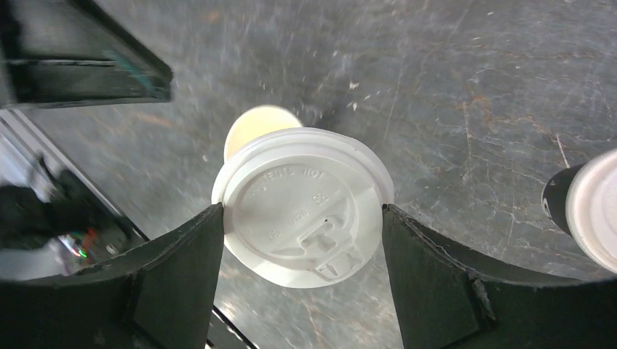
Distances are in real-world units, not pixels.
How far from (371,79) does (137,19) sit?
1.277ft

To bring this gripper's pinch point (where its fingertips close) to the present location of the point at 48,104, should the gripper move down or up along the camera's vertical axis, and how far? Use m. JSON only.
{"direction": "up", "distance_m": 0.057}

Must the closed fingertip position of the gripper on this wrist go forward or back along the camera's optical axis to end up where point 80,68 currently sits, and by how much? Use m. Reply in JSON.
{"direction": "forward", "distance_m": 0.029}

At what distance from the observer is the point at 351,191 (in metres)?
0.146

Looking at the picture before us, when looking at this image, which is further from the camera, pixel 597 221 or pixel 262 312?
pixel 262 312

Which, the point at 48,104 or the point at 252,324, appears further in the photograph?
the point at 252,324

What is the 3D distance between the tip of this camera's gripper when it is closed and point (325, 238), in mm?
19

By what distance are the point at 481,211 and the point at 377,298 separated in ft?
0.487

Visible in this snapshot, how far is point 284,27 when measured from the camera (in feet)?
1.317

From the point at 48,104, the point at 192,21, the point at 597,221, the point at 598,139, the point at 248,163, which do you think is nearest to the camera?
the point at 248,163

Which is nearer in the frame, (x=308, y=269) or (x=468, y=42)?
(x=308, y=269)

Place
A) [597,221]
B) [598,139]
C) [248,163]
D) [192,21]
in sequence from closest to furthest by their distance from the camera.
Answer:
[248,163], [597,221], [598,139], [192,21]

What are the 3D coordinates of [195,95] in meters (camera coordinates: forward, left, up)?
(0.451, 0.160, 0.115)

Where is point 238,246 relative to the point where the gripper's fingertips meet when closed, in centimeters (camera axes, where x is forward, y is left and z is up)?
(0.5, 3.2, -1.8)

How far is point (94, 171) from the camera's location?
52.6 centimetres

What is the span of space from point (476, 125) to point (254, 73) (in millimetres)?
276

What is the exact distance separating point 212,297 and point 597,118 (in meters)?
0.363

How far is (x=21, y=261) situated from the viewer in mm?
588

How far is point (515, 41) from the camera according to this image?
312mm

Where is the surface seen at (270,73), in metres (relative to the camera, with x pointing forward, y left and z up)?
(0.408, 0.048, 0.133)

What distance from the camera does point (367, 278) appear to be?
14.36 inches

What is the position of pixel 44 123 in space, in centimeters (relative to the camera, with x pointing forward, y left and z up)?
(57.2, 48.1, 9.6)

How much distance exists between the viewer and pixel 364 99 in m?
0.366

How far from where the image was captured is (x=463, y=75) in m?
0.329

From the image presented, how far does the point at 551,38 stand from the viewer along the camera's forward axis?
0.301 metres

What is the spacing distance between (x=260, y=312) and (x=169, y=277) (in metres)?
0.363

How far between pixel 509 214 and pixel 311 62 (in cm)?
27.7
